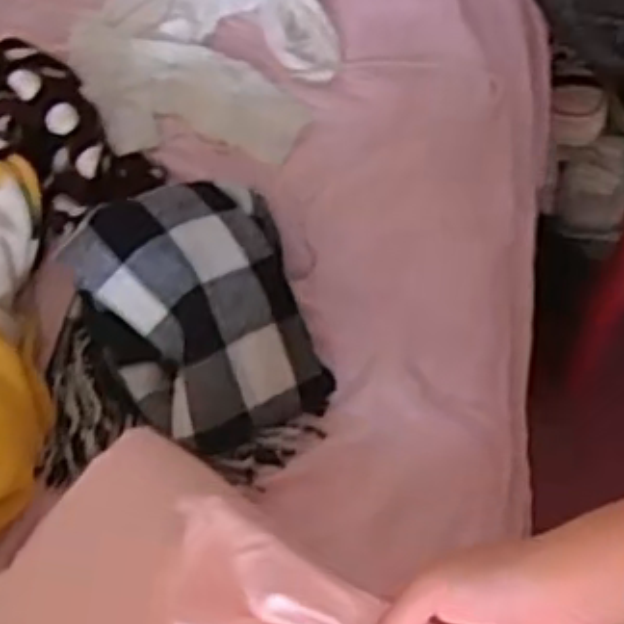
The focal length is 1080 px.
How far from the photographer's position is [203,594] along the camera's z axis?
26.73 inches

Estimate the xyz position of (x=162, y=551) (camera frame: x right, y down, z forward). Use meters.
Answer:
(-0.104, 0.167, 0.734)

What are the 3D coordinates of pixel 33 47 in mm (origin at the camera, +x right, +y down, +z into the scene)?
(-271, -255, 1063)

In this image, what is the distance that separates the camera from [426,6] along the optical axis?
1.11 metres

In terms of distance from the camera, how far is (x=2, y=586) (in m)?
0.75

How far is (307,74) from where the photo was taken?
110.9cm

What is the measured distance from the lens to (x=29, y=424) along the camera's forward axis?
81.6 cm

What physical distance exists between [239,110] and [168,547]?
489mm

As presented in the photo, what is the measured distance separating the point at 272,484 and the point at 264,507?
2.7 cm

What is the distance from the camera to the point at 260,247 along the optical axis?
0.92 meters

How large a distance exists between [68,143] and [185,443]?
0.30m

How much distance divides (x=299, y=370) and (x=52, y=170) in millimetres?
308

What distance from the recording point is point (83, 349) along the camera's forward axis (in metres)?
0.92

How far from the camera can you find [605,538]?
0.48 meters

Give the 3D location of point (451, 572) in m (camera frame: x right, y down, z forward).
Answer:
(0.067, 0.127, 0.516)

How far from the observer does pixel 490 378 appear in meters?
0.95
